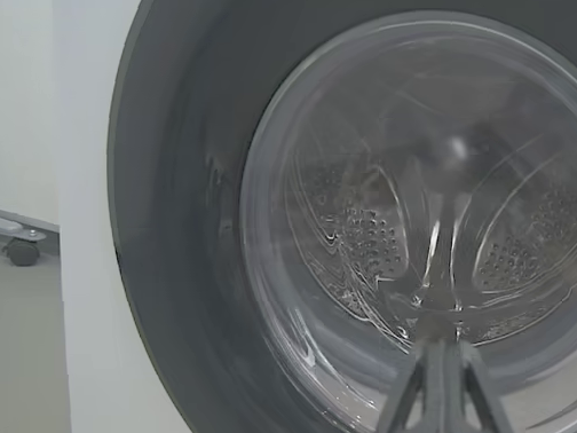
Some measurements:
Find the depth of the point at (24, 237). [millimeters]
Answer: 1126 millimeters
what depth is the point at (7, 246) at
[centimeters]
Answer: 110.9 centimeters
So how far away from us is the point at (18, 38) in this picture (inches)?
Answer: 40.9 inches
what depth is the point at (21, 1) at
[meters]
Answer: 1.021 meters
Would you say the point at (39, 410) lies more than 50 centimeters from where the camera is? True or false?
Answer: True
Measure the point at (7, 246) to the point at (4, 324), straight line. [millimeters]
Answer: 235 millimeters
